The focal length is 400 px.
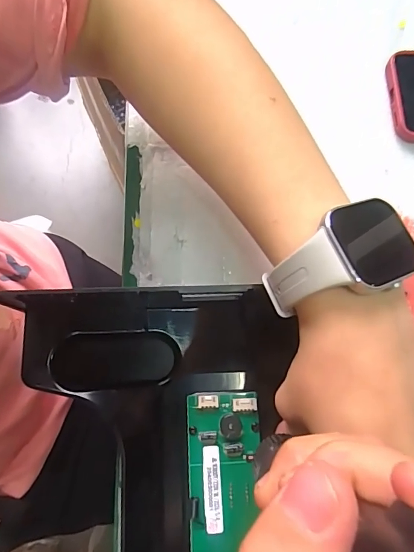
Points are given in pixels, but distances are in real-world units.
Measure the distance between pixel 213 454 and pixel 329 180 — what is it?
18.0 centimetres

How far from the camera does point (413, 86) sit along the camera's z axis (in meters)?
0.324

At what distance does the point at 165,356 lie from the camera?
0.904ft

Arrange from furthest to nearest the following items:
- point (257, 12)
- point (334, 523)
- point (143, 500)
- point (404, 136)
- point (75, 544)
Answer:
point (75, 544) → point (257, 12) → point (404, 136) → point (143, 500) → point (334, 523)

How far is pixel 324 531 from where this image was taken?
0.290 feet

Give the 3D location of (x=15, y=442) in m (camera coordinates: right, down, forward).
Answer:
(-0.184, 0.162, 0.389)

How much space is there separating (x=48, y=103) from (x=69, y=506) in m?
1.154

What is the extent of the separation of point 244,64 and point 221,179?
0.058 metres

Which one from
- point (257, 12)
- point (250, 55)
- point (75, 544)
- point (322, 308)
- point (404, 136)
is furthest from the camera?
point (75, 544)

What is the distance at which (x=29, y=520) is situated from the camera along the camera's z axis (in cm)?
40.7

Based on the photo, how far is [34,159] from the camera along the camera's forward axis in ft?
3.881

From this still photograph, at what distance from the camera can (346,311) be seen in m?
0.174

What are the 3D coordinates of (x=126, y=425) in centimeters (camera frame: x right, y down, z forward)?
(-5.0, 9.3, 24.9)

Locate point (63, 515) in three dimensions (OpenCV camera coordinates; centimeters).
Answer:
(-14.9, 24.9, 41.6)

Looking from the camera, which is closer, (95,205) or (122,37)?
(122,37)

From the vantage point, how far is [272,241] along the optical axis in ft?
0.642

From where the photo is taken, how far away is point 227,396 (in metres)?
0.263

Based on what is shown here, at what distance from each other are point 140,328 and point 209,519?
125 mm

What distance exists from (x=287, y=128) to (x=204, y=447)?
19.6cm

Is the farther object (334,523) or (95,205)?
(95,205)

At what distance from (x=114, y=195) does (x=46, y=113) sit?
1.245ft

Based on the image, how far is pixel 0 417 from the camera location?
1.218 feet

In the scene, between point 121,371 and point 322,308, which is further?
point 121,371
